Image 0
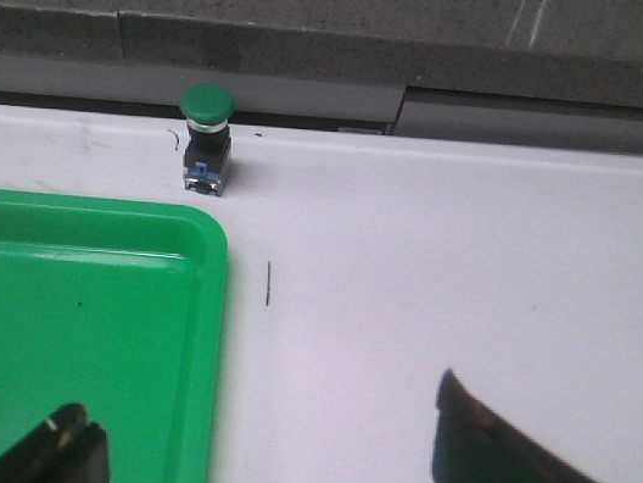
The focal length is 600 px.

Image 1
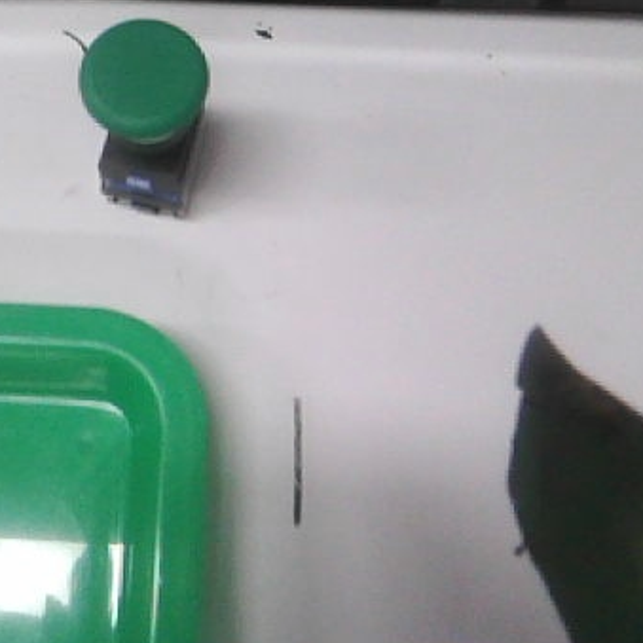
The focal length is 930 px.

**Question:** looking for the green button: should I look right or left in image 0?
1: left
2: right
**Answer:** 1

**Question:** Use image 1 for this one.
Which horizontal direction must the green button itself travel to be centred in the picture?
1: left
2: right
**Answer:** 2

